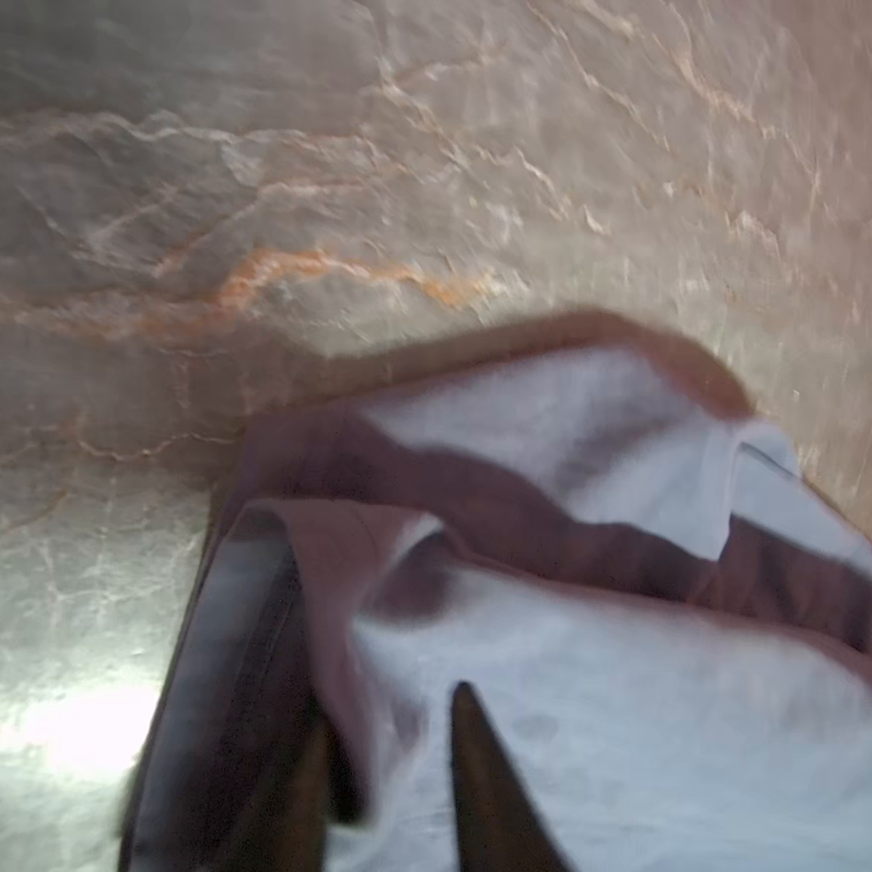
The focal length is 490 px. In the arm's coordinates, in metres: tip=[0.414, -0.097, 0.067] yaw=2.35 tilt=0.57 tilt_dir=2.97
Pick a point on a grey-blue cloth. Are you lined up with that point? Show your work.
Grey-blue cloth: at (652, 503)
Spot straight below the gripper: (296, 592)
Offset right in the picture ≈ 0.122 m
Offset up in the picture ≈ 0.014 m
Picture right, in the arm's axes = (cos(yaw), sin(yaw)) = (cos(2.35), sin(2.35)) = (-0.703, 0.711)
Picture up, in the arm's axes = (-sin(yaw), cos(yaw)) = (-0.711, -0.703)
Move = offset right × picture right + offset up × picture up = 0.122 × (-0.703, 0.711) + 0.014 × (-0.711, -0.703) = (-0.096, 0.077) m
Goal = tip + move = (0.414, -0.097) + (-0.096, 0.077) = (0.318, -0.020) m
Length of the move = √((-0.096)² + 0.077²) = 0.123 m
Lined up (within 0.02 m)? 0.123 ≥ 0.02, so no
